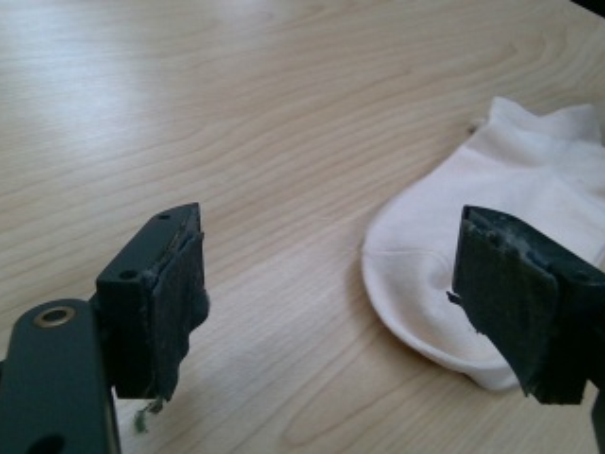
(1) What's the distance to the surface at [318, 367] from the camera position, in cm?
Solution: 12.8 cm.
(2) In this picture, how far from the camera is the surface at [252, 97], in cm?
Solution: The surface at [252, 97] sits about 21.6 cm away.
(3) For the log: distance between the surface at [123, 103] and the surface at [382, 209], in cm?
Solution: Roughly 13.0 cm in a straight line.
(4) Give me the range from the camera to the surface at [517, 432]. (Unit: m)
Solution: It's about 0.129 m away.
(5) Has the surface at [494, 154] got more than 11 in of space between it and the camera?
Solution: No.
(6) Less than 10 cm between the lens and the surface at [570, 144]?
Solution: No.
